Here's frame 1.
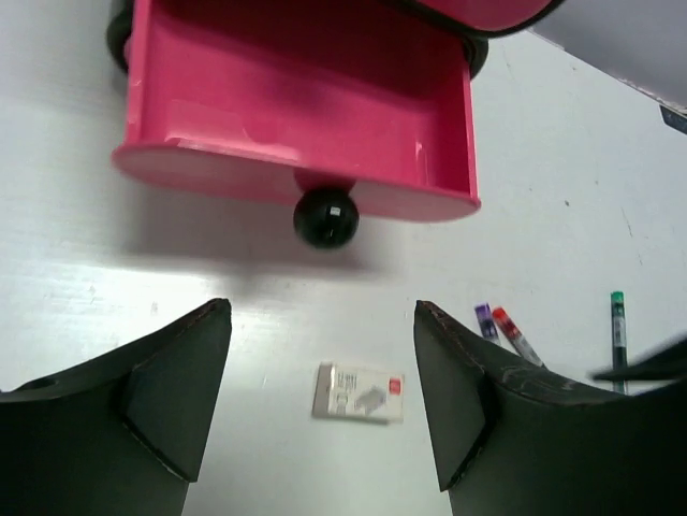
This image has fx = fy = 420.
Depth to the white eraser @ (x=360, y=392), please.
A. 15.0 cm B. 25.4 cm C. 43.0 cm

B. 25.4 cm

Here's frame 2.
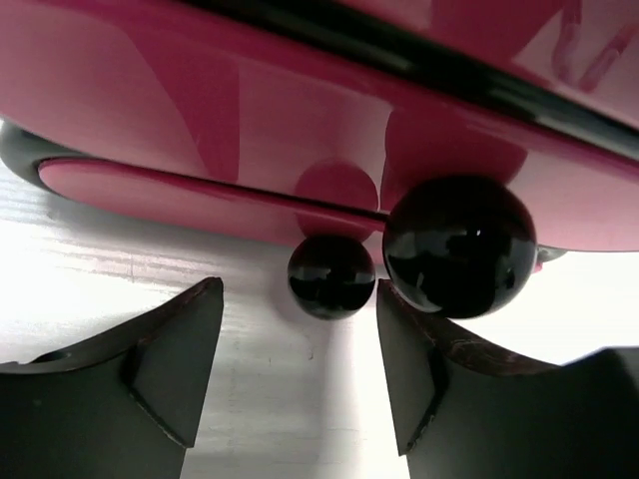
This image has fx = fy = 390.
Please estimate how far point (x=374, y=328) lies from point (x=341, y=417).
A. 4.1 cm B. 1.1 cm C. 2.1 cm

A. 4.1 cm

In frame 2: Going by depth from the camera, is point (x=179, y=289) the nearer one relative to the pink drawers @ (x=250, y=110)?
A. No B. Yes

A. No

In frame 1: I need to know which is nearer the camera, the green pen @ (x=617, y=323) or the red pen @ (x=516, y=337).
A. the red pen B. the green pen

A. the red pen

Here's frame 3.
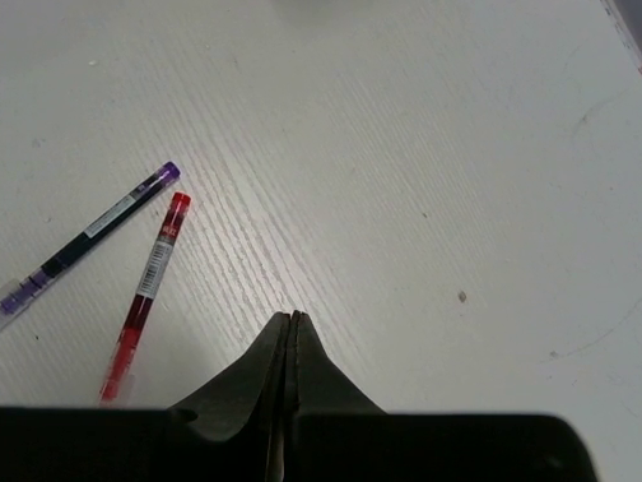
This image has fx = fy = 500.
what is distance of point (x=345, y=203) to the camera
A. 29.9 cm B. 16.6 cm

A. 29.9 cm

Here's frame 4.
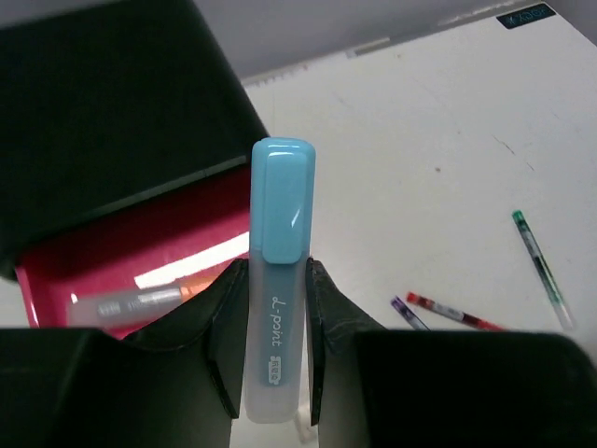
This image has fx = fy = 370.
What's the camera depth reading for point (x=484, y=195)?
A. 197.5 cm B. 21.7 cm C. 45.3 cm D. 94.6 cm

C. 45.3 cm

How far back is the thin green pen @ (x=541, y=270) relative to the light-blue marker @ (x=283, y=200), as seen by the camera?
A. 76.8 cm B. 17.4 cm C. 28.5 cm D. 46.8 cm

C. 28.5 cm

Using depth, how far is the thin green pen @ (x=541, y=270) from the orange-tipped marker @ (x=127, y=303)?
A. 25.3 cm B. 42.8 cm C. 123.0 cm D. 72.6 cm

B. 42.8 cm

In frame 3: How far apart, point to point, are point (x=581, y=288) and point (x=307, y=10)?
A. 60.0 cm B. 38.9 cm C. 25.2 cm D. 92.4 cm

C. 25.2 cm

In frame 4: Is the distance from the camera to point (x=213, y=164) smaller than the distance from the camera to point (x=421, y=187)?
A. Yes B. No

A. Yes

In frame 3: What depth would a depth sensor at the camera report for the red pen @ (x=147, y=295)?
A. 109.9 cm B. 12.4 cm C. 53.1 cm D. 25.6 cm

D. 25.6 cm

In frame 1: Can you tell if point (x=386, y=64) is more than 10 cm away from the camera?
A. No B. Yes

B. Yes

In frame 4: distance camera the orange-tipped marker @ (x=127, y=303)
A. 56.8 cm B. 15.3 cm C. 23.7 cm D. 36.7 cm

C. 23.7 cm

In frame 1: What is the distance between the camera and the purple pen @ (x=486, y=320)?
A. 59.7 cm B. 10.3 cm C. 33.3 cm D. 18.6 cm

C. 33.3 cm

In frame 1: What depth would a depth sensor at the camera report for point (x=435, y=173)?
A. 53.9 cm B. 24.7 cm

B. 24.7 cm

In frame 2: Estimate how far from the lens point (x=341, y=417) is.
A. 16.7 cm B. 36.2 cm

A. 16.7 cm

